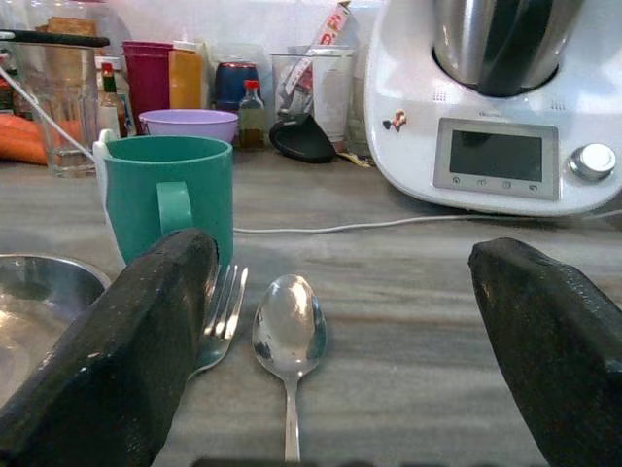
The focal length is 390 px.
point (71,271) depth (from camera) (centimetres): 23.3
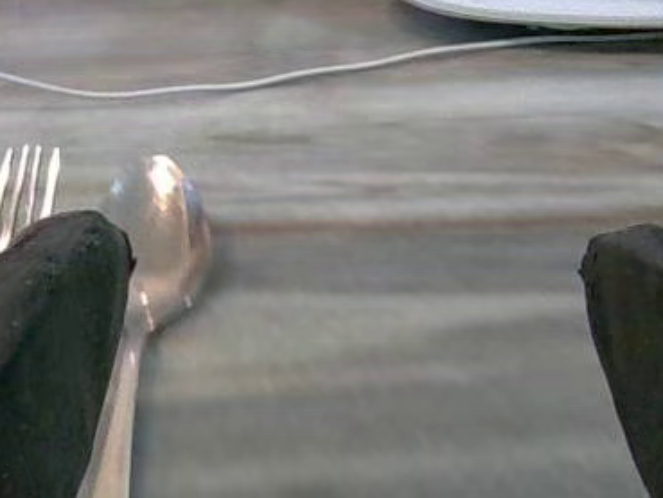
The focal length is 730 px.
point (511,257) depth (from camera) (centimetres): 24.1
